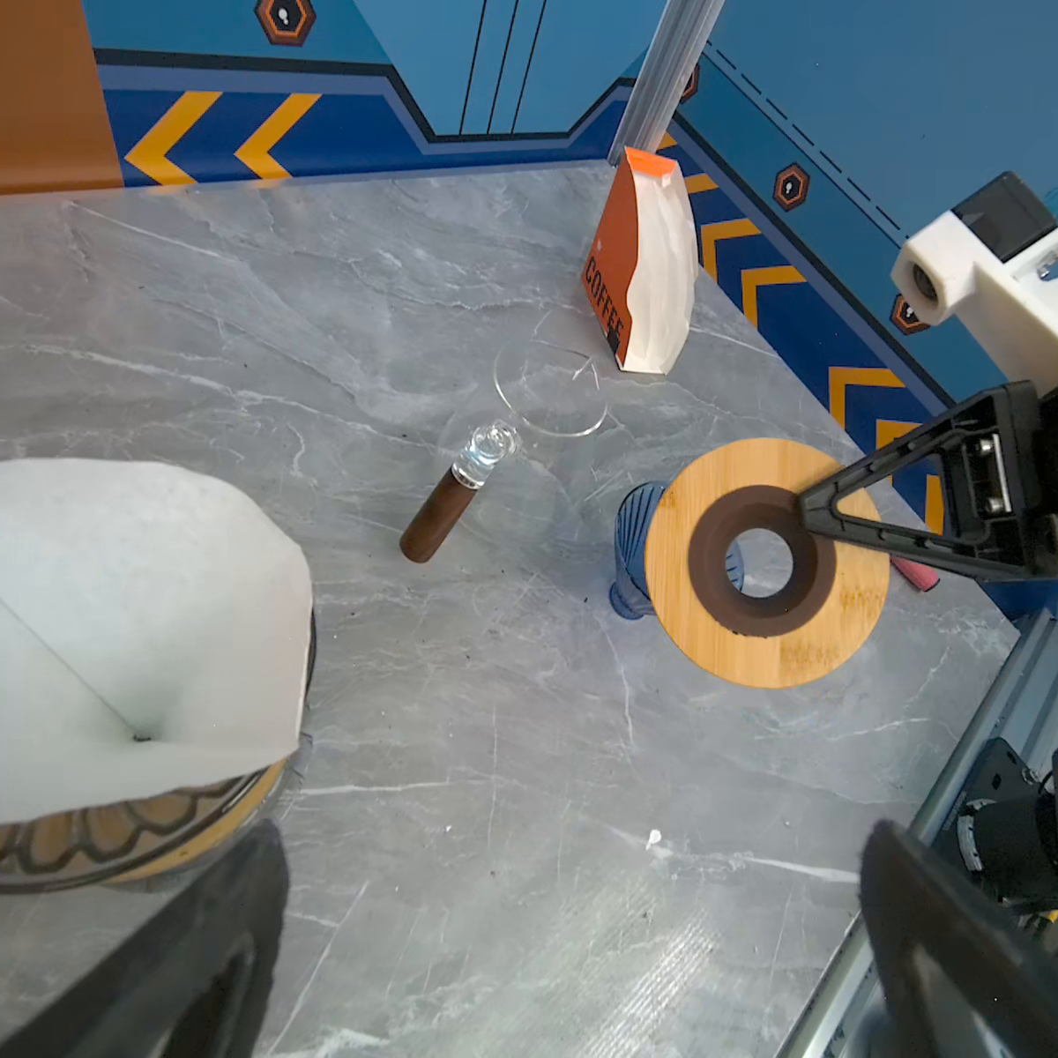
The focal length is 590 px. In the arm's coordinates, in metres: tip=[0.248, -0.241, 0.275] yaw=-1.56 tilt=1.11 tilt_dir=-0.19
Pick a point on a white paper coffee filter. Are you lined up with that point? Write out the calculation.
White paper coffee filter: pixel (27, 622)
Where the gripper would land if it went straight down: (376, 933)
Gap right in the picture ~ -0.131 m
Gap up in the picture ~ 0.068 m
Picture right, in the arm's axes = (cos(yaw), sin(yaw)) = (cos(-1.56), sin(-1.56)) = (0.011, -1.000)
Picture up, in the arm's axes = (-sin(yaw), cos(yaw)) = (1.000, 0.011)
Move = gap right * picture right + gap up * picture up = -0.131 * (0.011, -1.000) + 0.068 * (1.000, 0.011) = (0.067, 0.132) m
New position = tip + move = (0.248, -0.241) + (0.067, 0.132) = (0.315, -0.109) m
Distance to move = sqrt(0.067**2 + 0.132**2) = 0.148 m
Lined up (within 0.02 m)? 0.148 >= 0.02, so no
